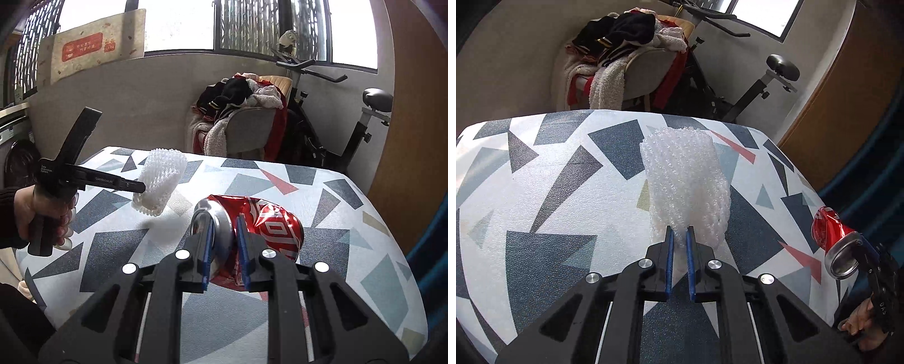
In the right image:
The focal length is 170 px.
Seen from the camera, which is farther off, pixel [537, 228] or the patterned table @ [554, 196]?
The patterned table @ [554, 196].
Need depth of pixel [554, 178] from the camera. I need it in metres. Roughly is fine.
About 0.18 m.
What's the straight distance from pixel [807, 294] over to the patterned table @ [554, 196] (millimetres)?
About 396 mm.
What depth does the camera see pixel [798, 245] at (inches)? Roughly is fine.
About 10 in.
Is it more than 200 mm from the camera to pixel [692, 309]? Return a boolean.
False
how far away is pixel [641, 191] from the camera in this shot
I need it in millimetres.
About 219 mm.
